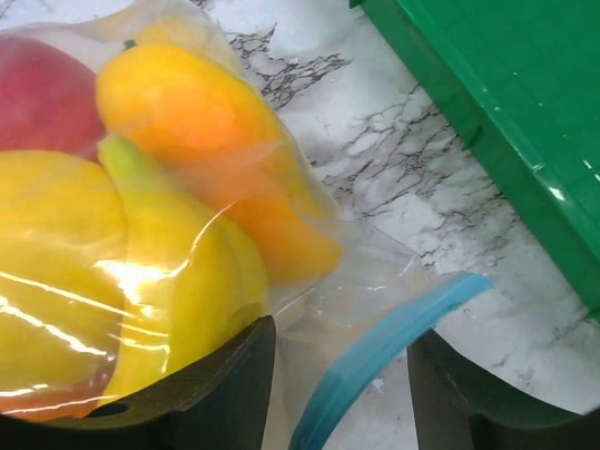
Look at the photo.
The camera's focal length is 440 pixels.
[INFO] the banana @ <192, 279> left or right of hand: left
[INFO] Euclidean distance to the orange oblong fruit @ <194, 116> from fingertips: 4 inches
